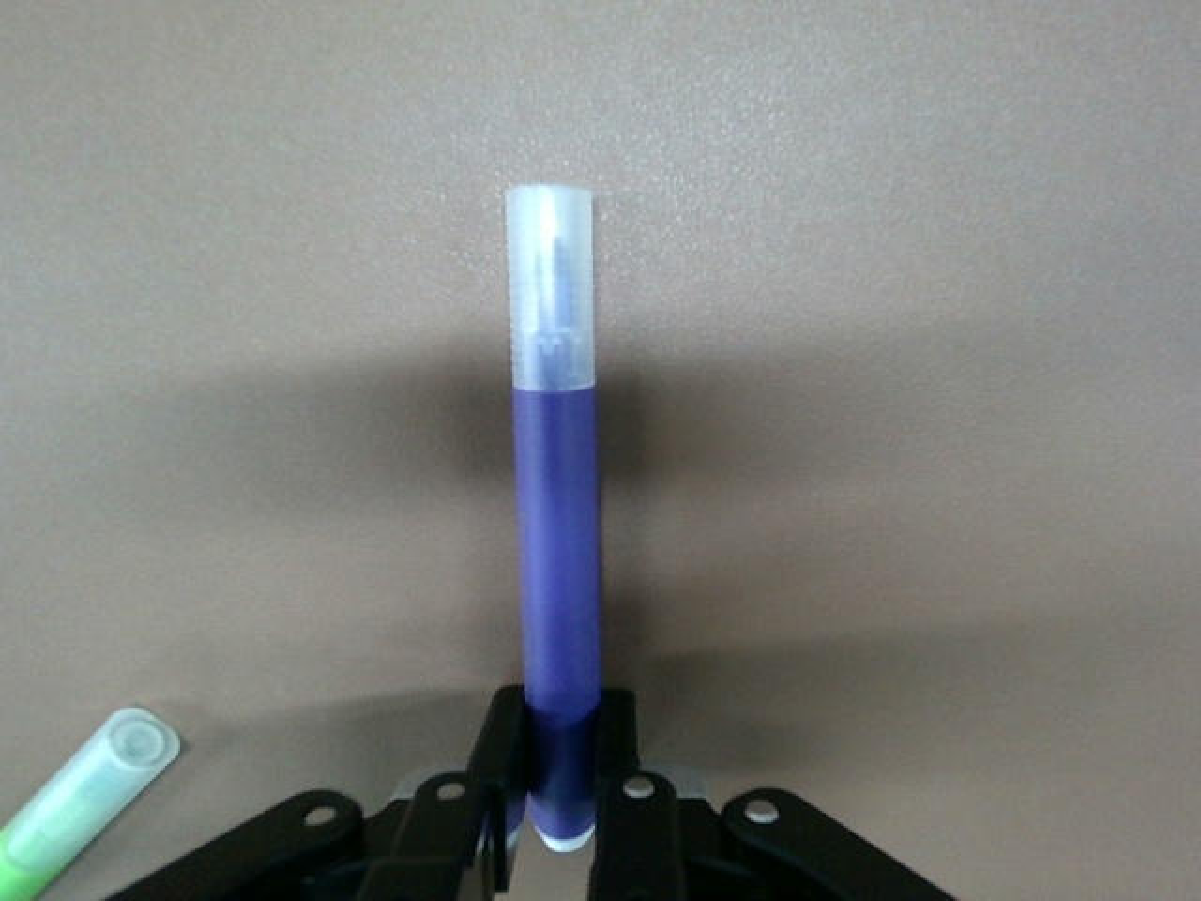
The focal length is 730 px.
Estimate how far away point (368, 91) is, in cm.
12.8
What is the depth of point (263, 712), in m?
0.157
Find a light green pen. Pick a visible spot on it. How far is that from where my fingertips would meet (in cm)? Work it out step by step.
Where the fingertips would meet: at (560, 733), depth ≈ 16.4 cm
Light green pen: at (76, 817), depth ≈ 15.1 cm
Forward = object depth − fingertip depth = 15.1 − 16.4 = -1.3 cm
Right of the fingertips ≈ -10.0 cm
Down from the fingertips ≈ 1.3 cm
Distance = √(forward² + right² + down²) = √((-1.3)² + (-10.0)² + 1.3²) = 10.2 cm
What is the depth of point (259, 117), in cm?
12.9
